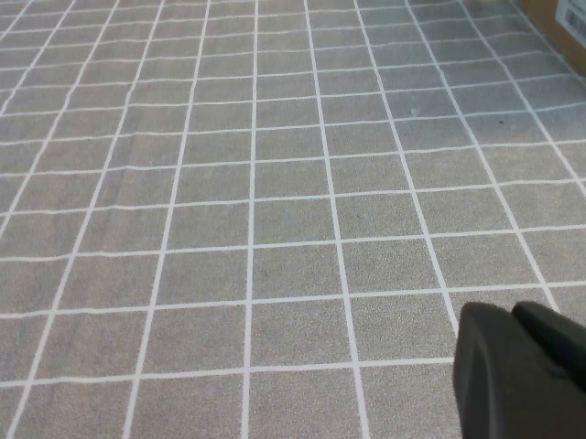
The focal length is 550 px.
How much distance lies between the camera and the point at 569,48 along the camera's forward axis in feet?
1.325

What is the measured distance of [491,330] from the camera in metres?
0.097

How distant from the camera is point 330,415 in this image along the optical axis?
22.3 centimetres

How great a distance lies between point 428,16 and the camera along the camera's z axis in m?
0.468

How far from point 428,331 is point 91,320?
0.156 meters

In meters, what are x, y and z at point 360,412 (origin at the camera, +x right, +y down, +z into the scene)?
(0.028, 0.072, 0.223)

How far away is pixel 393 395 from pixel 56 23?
0.458 m

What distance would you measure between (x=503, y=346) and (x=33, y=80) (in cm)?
43.5

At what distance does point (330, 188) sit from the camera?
0.323 m

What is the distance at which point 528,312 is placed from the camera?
10.5cm

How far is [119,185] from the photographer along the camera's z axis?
33.5 cm

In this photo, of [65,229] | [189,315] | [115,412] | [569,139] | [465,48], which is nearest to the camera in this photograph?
[115,412]

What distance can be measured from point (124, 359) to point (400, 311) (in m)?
0.126

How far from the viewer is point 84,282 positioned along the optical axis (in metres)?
0.280

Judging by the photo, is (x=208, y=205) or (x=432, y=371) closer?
(x=432, y=371)

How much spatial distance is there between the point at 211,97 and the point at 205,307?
0.190 meters

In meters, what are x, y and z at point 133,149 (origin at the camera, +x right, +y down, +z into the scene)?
(-0.101, -0.053, 0.361)

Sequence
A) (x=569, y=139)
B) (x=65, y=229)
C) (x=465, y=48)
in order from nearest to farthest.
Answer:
1. (x=65, y=229)
2. (x=569, y=139)
3. (x=465, y=48)

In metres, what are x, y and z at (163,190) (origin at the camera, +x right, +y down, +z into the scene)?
(-0.075, -0.025, 0.330)

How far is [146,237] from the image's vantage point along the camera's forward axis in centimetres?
30.1

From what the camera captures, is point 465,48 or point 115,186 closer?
point 115,186

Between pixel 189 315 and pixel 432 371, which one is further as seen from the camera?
pixel 189 315

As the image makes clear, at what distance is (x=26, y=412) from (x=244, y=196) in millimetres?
156
